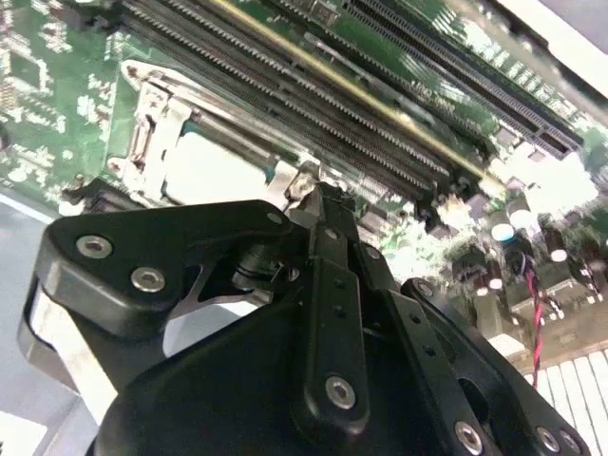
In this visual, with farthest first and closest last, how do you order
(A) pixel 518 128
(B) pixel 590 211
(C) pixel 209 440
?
1. (B) pixel 590 211
2. (A) pixel 518 128
3. (C) pixel 209 440

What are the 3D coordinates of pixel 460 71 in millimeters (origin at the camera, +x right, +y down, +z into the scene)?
(48, -47, 113)

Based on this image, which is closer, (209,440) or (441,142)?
(209,440)

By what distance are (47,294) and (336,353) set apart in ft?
0.179

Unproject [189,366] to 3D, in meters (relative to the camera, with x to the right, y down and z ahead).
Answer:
(-0.019, 0.023, 0.062)

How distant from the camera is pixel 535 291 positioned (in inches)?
5.92

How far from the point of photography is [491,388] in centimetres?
9.2

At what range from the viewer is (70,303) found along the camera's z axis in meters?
0.067

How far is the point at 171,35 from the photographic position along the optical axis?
5.24 inches

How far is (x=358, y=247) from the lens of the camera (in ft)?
0.407

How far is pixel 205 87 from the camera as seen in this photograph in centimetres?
14.5

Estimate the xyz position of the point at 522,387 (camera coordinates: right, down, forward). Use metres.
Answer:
(0.053, 0.039, 0.089)

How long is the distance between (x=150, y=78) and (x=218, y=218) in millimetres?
83

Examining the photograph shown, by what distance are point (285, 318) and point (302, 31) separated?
0.306ft

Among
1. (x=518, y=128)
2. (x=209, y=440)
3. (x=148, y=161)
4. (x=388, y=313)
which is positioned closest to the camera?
(x=209, y=440)

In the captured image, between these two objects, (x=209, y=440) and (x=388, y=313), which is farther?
(x=388, y=313)

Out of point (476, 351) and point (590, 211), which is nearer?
point (476, 351)

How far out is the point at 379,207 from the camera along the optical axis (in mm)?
169

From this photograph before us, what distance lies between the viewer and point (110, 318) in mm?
66

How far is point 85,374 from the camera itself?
6.6 cm

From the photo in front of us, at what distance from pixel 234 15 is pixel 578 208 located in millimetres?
148

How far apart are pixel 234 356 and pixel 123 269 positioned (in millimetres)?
26

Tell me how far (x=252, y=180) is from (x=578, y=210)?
0.133m
